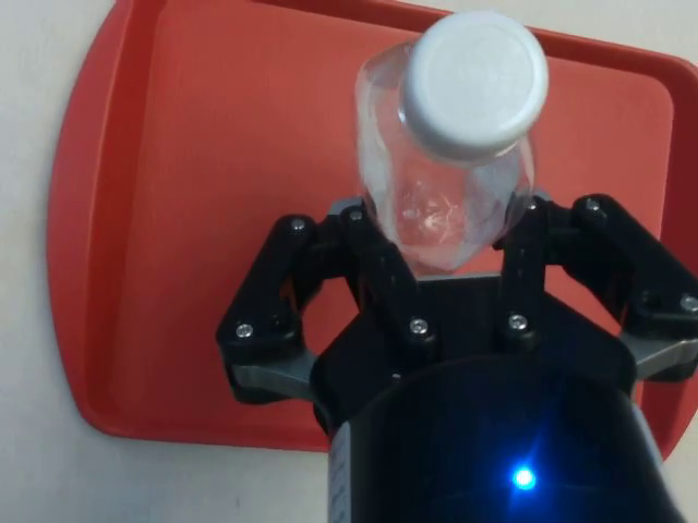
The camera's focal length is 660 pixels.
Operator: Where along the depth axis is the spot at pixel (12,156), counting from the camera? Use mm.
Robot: 363 millimeters
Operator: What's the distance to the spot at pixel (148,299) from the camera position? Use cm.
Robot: 37.5 centimeters
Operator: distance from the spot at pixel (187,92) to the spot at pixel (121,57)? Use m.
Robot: 0.039 meters
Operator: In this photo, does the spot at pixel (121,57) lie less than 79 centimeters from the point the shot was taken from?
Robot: yep
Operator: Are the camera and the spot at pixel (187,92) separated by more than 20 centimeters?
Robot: yep
